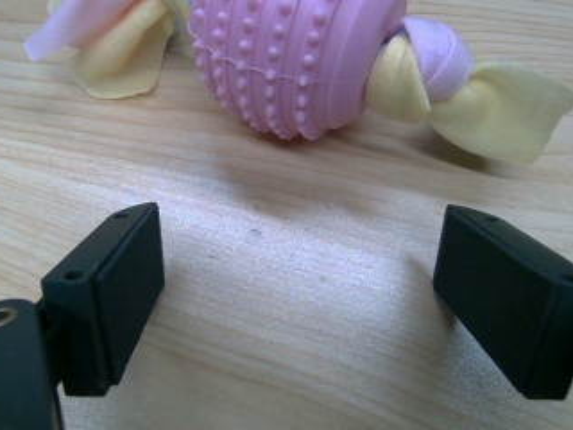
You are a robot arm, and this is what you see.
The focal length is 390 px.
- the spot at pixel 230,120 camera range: 12.7 centimeters
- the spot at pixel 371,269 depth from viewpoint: 10.5 centimeters
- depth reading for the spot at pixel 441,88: 9.4 centimeters
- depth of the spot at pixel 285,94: 9.4 centimeters
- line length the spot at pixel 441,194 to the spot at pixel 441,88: 3.4 centimeters
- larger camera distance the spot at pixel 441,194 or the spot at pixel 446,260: the spot at pixel 441,194
